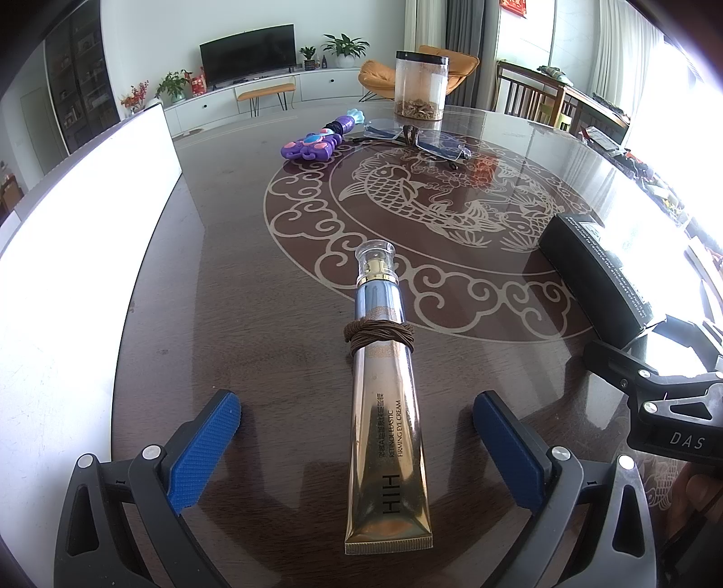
what depth is the purple toy located at (316, 140) at
In centimetres, please. Tell me briefly.
Answer:
The purple toy located at (316, 140) sits about 23.7 cm away.
Please compare the point at (391, 95) and the point at (196, 460) and say which is nearer to the camera. Tell me briefly.
Answer:
That's the point at (196, 460).
What's the z-distance of the gold eye-cream tube located at (387, 407) from the camera? In centimetres, please. Tell me briefly.
Answer:
About 9.7 cm.
Find the depth of the point at (326, 81). In centimetres, please. Tell me briefly.
Answer:
Close to 191.0 cm.
Find out if the dark round table located at (217, 281) is farther than 7.7 cm from the camera
True or false?
Answer:
true
What's the z-distance of the point at (288, 116) from the camera? In centimetres, please. Tell me briefly.
Answer:
It's 37.1 cm away.
Given 20 cm, is the point at (315, 277) nearer the camera than that? True or false?
Answer:
true
